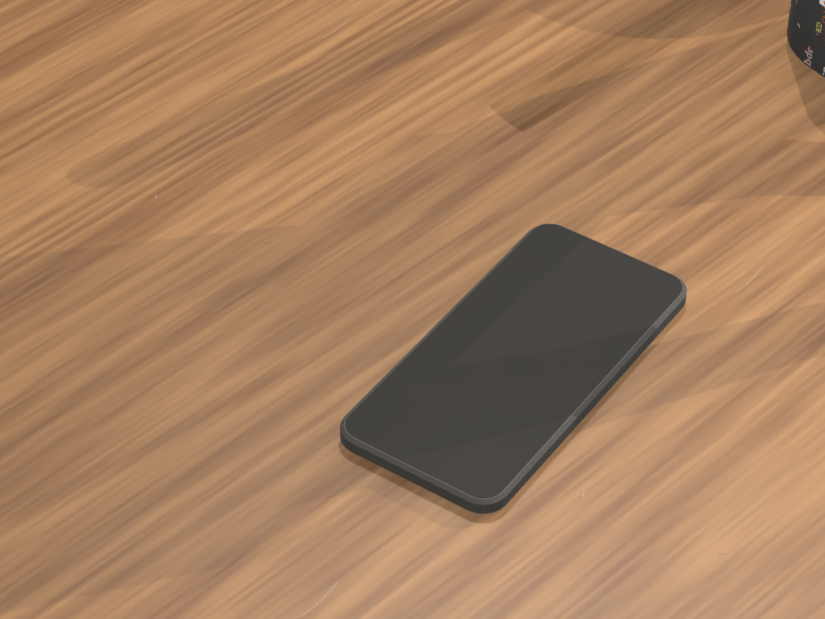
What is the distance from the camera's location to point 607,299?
3.434 ft

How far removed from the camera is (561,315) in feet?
3.410

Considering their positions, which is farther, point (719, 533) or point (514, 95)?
point (514, 95)

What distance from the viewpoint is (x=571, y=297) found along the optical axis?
104.7 cm

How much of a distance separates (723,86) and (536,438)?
0.832 feet

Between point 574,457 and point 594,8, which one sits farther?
point 594,8

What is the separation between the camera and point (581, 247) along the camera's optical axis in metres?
1.070

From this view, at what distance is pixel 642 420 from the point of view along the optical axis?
100.7 centimetres

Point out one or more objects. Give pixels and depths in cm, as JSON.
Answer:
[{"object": "phone", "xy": [513, 367], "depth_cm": 101.7}]

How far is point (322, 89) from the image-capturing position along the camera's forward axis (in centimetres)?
116.3

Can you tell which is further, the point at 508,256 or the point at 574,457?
the point at 508,256

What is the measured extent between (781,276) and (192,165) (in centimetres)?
26.3

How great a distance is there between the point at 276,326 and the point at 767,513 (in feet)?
0.716

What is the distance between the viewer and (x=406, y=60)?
1.179 metres

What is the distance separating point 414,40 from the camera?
1191mm

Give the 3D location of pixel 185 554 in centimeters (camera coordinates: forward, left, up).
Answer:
(95.3, 8.5, -9.2)

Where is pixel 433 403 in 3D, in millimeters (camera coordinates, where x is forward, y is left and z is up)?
(1001, -8, -37)

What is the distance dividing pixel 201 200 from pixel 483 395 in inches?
6.95
